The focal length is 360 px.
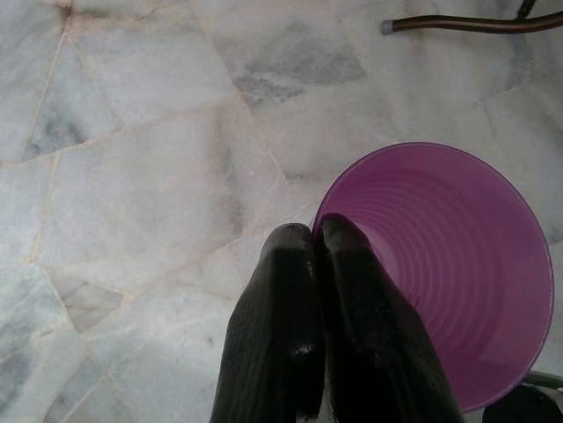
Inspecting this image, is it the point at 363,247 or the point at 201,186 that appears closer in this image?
the point at 363,247

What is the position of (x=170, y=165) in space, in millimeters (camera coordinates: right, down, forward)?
(-219, -87, 681)

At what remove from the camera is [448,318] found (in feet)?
0.405

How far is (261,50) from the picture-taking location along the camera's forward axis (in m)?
0.724

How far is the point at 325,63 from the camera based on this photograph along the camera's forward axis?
734mm

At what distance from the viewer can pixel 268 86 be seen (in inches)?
28.10

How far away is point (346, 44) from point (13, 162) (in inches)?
27.27

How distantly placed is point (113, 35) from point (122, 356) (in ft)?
2.016

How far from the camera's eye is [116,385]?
628mm

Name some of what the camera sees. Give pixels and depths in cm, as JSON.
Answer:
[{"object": "white marble floor", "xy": [132, 177], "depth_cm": 67.4}]

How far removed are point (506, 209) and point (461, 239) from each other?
0.019 m

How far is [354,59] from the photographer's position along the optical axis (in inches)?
29.36

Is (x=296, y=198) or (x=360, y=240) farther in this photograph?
(x=296, y=198)

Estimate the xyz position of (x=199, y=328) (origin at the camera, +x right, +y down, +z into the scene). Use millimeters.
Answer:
(-156, 214, 648)

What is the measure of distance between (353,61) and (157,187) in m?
0.473

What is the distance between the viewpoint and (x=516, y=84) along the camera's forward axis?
2.634 ft

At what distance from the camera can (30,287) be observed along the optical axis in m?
0.638
